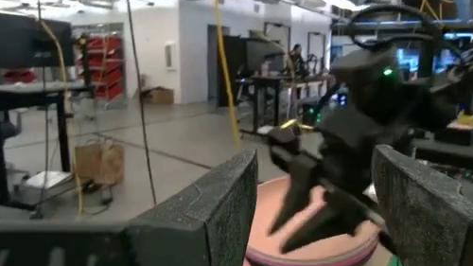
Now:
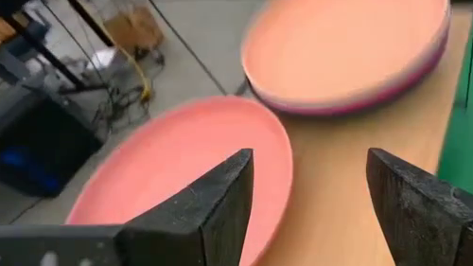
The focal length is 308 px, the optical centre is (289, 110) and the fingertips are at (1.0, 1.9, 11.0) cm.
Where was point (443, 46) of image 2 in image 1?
[369, 251]
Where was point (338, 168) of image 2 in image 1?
out of view
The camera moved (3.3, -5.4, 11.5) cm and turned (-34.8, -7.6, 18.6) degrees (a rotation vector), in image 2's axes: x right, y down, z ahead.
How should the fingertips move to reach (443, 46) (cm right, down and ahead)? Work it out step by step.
Match in image 1: (369, 251)
Lens distortion: small
With the camera's turn undone = (369, 251) rotated by (34.8, 7.6, -18.6) degrees = (420, 20)
Parallax in y = 20 - 46 = -26 px
Pixels from centre = 20 - 110 = -90 px
Depth = (focal length · move down - pixels from centre · move ahead) / parallax = (308 · (-5.4) - (-90) · 11.5) / (-26) = (-1663.2 - (-1035)) / (-26) = -628.2 / (-26) = 24.2 cm
Right of the camera = (x - centre x) · depth / focal length = (443 - 289) · 24.2 / 308 = 12.1 cm
Down from the camera = (y - centre y) · depth / focal length = (46 - 110) · 24.2 / 308 = -5.0 cm
Offset = (right, down, depth) - fingertips = (12.1, -5.0, 24.2) - (1.0, 1.9, 11.0) = (11.1, -6.9, 13.2) cm
Between the fingers? no
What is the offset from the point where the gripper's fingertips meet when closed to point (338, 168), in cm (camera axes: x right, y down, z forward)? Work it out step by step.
Match in image 1: out of view, so can't triangulate
Depth ≈ 23.2 cm
Right of the camera = (x - centre x) · depth / focal length = (338 - 289) · 23.2 / 308 = 3.7 cm
Down from the camera = (y - centre y) · depth / focal length = (168 - 110) · 23.2 / 308 = 4.4 cm
Offset = (right, down, depth) - fingertips = (3.7, 4.4, 23.2) - (1.0, 1.9, 11.0) = (2.7, 2.5, 12.2) cm
Between the fingers? no
